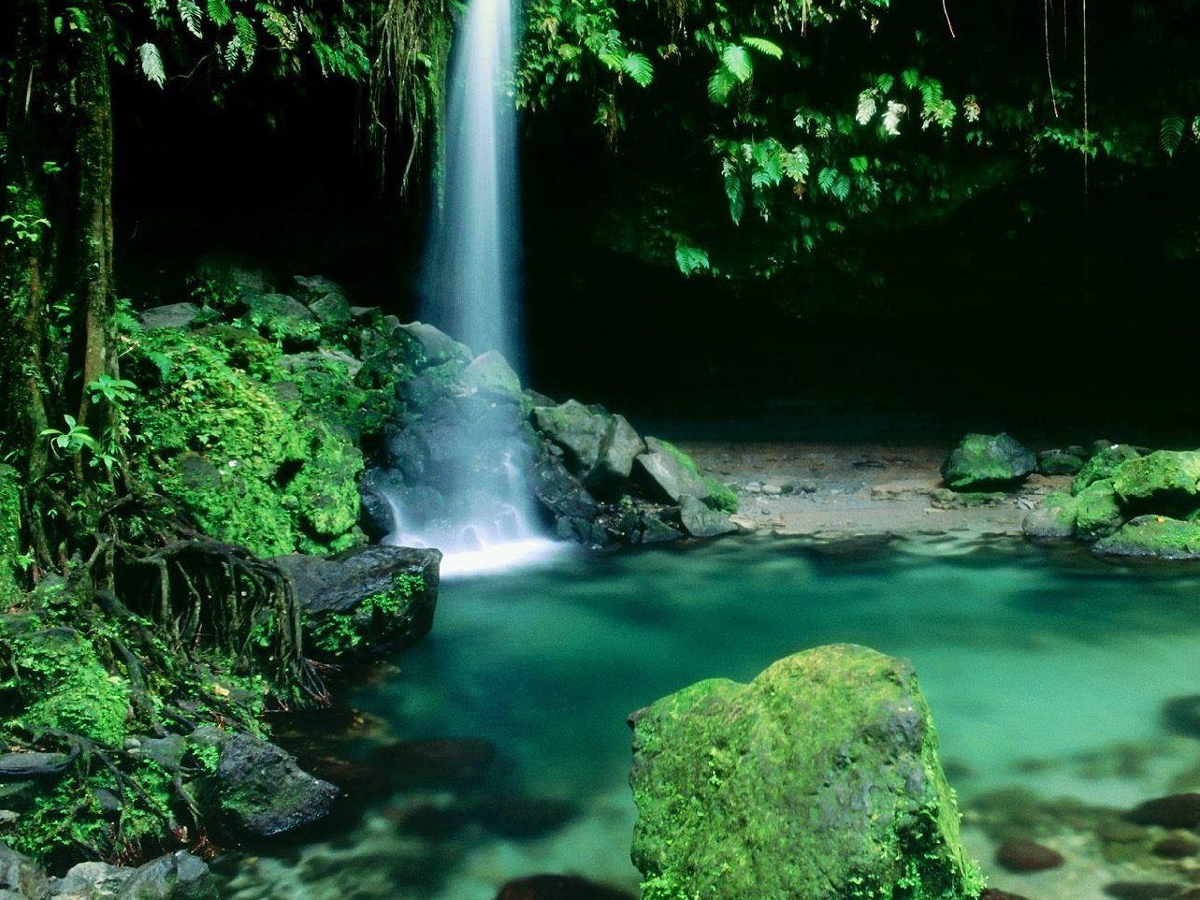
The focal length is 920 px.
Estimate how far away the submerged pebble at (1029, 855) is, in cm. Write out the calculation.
Opposite edges: (995, 856), (1062, 856)
True size ~ 29.0 cm
Size in pixels = 1062 - 995 = 67 px
Depth = focal length * true size / size in pixels = 920 * 29.0 / 67 = 398.2 cm
